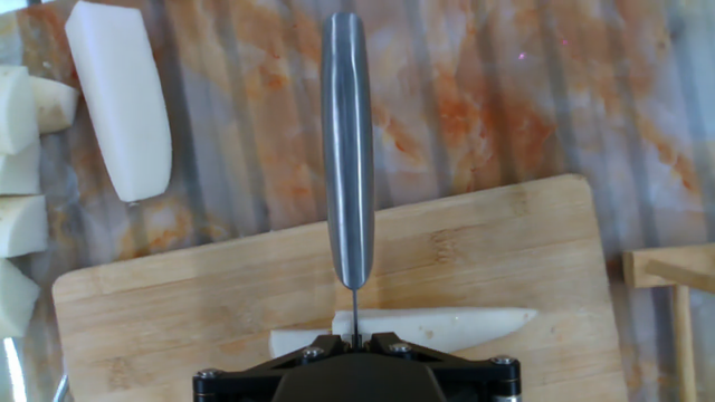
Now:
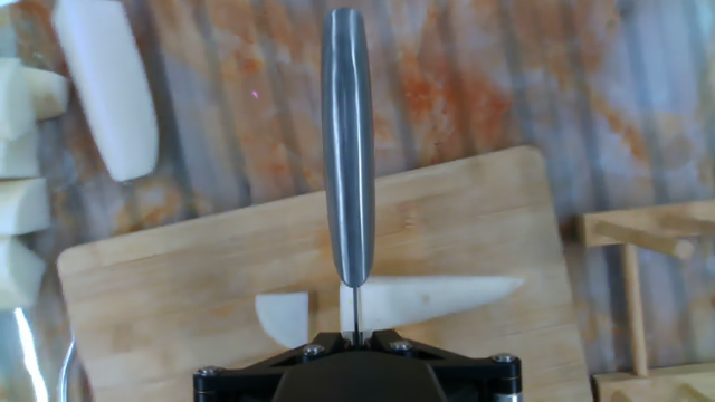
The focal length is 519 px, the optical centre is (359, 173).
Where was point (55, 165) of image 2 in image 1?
[57, 183]
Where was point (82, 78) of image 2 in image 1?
[92, 89]
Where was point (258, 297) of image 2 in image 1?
[273, 333]
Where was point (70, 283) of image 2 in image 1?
[67, 311]
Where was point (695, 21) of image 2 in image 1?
out of view
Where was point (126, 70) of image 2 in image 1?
[141, 82]
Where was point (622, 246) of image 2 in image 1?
[673, 288]
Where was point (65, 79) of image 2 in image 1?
[74, 90]
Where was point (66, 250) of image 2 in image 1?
[63, 275]
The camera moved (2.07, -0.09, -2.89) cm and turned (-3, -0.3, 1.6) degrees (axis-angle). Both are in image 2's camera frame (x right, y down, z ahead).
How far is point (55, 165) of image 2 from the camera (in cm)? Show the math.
Match in image 1: (57, 183)
Lens distortion: small
Corrected for the turn = (57, 183) rotated by (3, 0.3, -1.6) degrees = (61, 164)
Shift in x = 61 - 55 = 6 px, too small to triangulate
Depth by eye ~ 37.9 cm
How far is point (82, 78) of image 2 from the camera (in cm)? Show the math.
Match in image 1: (92, 89)
Lens distortion: small
Corrected for the turn = (92, 89) rotated by (3, 0.3, -1.6) degrees = (90, 69)
Shift in y = 69 - 78 = -9 px, too small to triangulate
Depth by eye ~ 34.8 cm
